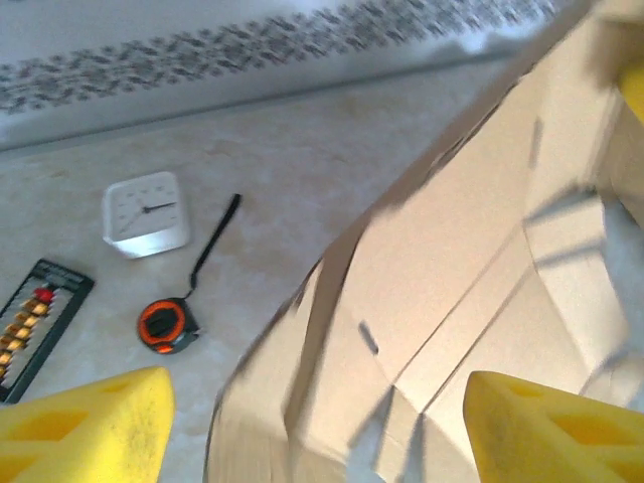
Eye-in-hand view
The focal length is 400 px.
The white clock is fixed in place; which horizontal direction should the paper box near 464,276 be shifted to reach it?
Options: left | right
left
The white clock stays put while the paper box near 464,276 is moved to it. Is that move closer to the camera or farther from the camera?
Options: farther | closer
farther
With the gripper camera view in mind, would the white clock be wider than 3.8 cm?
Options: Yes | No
Yes
